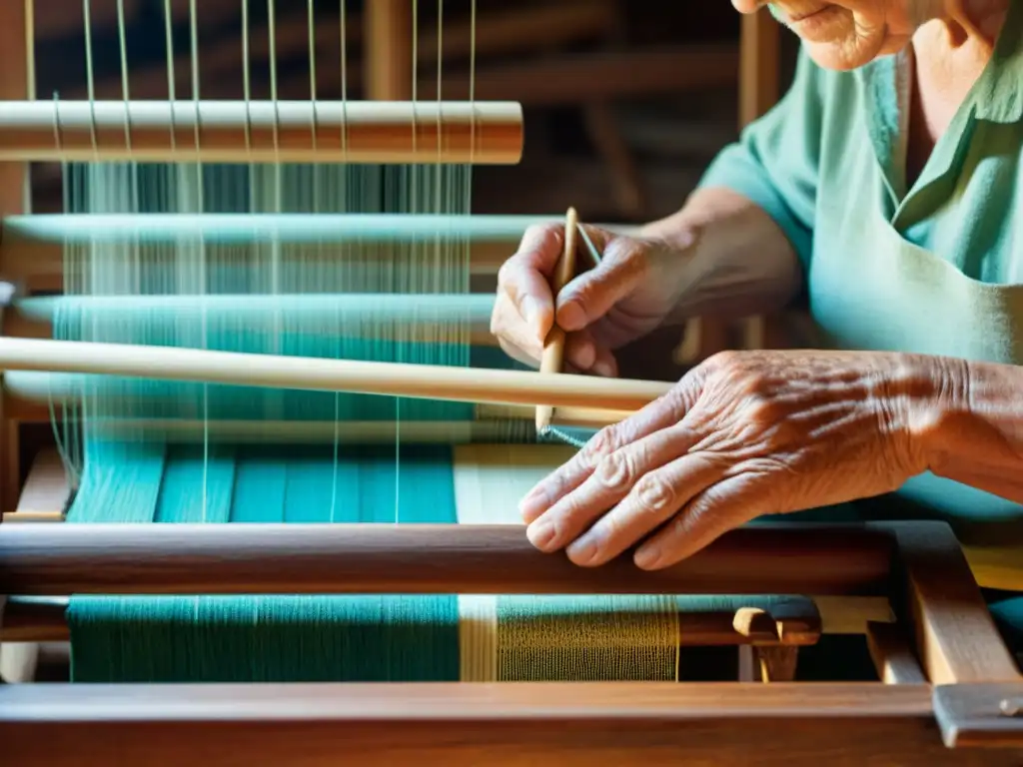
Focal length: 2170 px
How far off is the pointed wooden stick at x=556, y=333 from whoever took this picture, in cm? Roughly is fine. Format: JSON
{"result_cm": 91}

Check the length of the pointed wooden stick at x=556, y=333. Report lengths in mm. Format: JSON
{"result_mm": 95}

